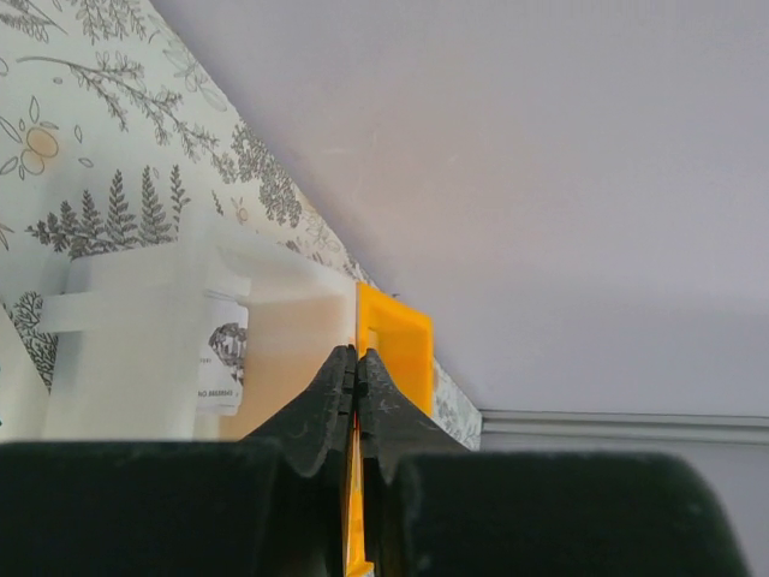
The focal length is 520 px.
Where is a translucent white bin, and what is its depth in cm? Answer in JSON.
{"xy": [127, 317], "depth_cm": 17.6}
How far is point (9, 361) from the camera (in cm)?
18.9
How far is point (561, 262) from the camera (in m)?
0.404
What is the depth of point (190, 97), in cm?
28.3
